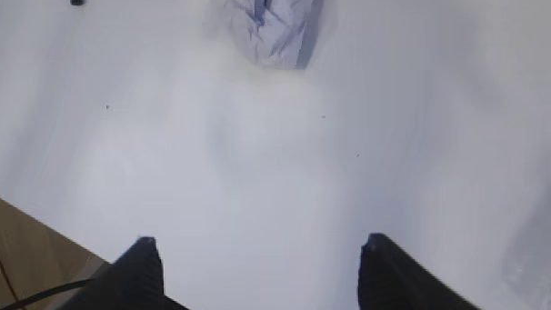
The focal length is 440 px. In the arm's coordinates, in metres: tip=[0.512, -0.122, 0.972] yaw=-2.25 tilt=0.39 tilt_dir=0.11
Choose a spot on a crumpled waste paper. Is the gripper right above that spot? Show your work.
Crumpled waste paper: pixel (276, 0)
Where the gripper would land: (329, 153)
Offset right in the image ≈ -0.030 m
Offset up in the image ≈ 0.093 m
Image right, in the arm's axes = (cos(yaw), sin(yaw)) = (cos(-2.25), sin(-2.25)) = (-0.628, -0.778)
Image up, in the arm's axes = (-sin(yaw), cos(yaw)) = (0.778, -0.628)
Move = offset right × image right + offset up × image up = -0.030 × (-0.628, -0.778) + 0.093 × (0.778, -0.628) = (0.091, -0.035) m
Target = tip + move = (0.512, -0.122) + (0.091, -0.035) = (0.603, -0.157) m
Distance to move = √(0.091² + (-0.035)²) = 0.097 m
Lined up (within 0.02 m)? 0.097 ≥ 0.02, so no
